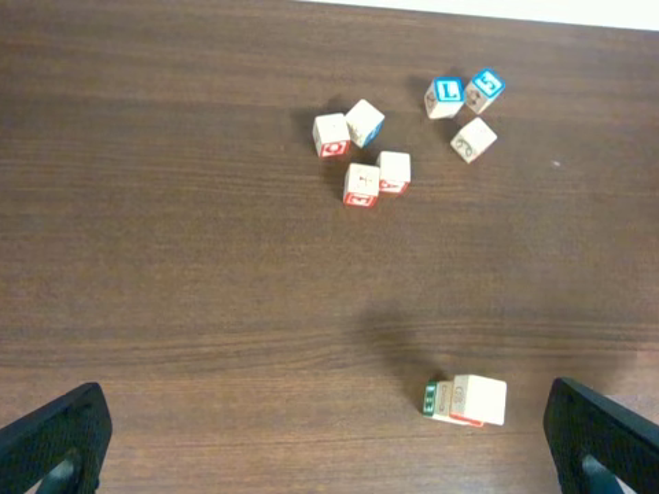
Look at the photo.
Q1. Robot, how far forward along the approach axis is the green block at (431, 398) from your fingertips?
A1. Approx. 22.9 centimeters

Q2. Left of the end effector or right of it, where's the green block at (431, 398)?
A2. Right

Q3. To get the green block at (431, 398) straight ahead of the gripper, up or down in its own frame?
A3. Down

